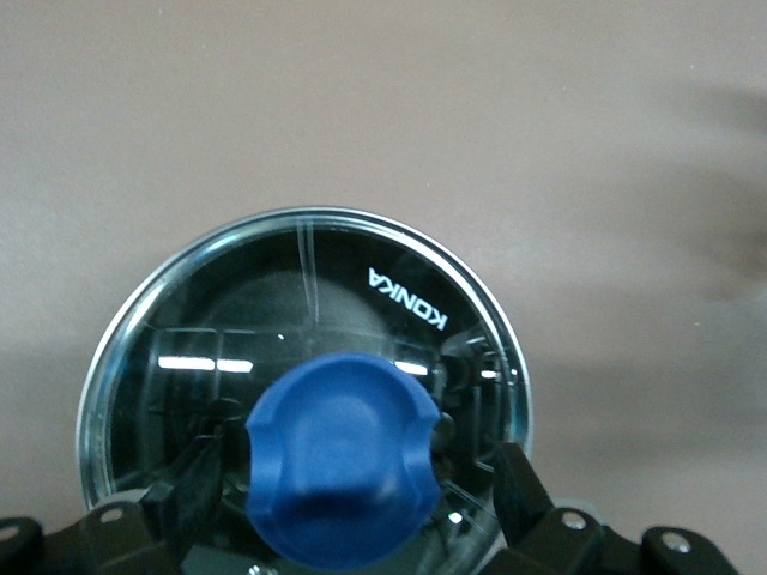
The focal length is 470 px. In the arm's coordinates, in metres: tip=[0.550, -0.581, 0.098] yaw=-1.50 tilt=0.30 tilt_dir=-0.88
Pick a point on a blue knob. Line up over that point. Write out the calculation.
Blue knob: at (344, 460)
Where the gripper would land: (358, 468)
Error right in the image ≈ -0.010 m
Error up in the image ≈ 0.012 m
Image right, in the arm's axes = (cos(yaw), sin(yaw)) = (cos(-1.50), sin(-1.50)) = (0.071, -0.997)
Image up, in the arm's axes = (-sin(yaw), cos(yaw)) = (0.997, 0.071)
Move = error right × image right + error up × image up = -0.010 × (0.071, -0.997) + 0.012 × (0.997, 0.071) = (0.011, 0.011) m
Target = tip + move = (0.550, -0.581) + (0.011, 0.011) = (0.561, -0.570) m
Length of the move = √(0.011² + 0.011²) = 0.016 m
Already lined up (within 0.02 m)? 0.016 < 0.02, so yes
